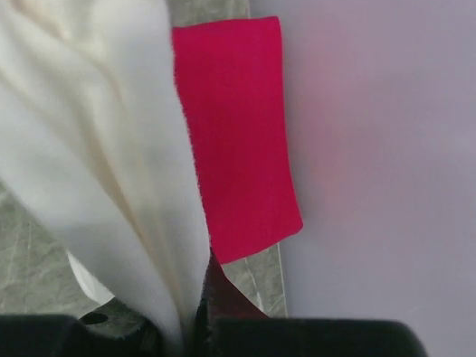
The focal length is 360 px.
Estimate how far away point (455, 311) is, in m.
0.303
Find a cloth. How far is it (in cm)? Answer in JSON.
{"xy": [227, 61], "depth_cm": 35.3}
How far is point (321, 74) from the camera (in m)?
0.367
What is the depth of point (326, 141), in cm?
38.2
